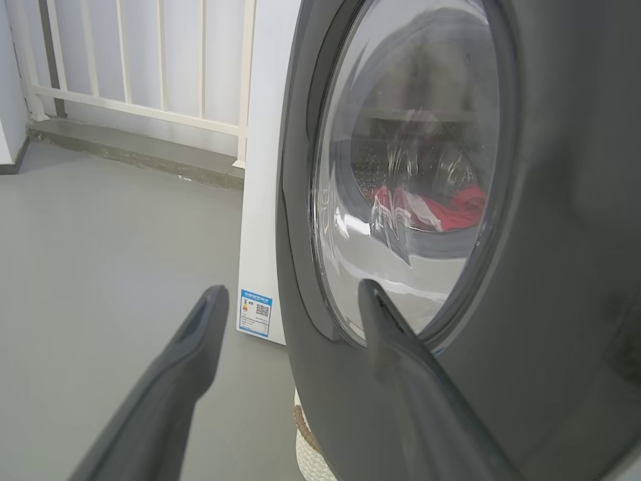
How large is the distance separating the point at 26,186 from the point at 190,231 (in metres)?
0.653

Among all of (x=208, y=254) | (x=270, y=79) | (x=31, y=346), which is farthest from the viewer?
(x=208, y=254)

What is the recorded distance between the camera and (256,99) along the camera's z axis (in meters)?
0.440

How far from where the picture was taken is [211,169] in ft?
3.975

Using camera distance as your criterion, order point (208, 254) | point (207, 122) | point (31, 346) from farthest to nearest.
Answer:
1. point (207, 122)
2. point (208, 254)
3. point (31, 346)

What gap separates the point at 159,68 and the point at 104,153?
1.512 ft

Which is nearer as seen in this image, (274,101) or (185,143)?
(274,101)

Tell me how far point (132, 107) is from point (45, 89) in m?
0.383

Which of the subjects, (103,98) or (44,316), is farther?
(103,98)

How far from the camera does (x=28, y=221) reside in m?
0.882

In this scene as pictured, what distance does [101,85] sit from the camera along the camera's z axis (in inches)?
46.63

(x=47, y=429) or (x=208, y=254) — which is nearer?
(x=47, y=429)

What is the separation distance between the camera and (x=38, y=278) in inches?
27.64

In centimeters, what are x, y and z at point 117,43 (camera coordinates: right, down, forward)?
(-72.8, -70.8, 108.7)

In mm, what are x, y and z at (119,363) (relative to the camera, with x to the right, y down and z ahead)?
(-363, 224, 566)

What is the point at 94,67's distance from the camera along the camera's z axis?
1142 millimetres

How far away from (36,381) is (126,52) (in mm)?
1114

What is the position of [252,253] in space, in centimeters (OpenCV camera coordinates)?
(-11.9, 2.4, 56.2)

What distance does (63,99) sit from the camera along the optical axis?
4.128 ft

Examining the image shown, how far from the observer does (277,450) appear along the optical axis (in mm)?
501

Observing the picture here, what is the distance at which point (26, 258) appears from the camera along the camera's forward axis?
0.748 m

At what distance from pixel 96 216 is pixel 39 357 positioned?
55.1 centimetres

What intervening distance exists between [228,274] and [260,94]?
0.525m
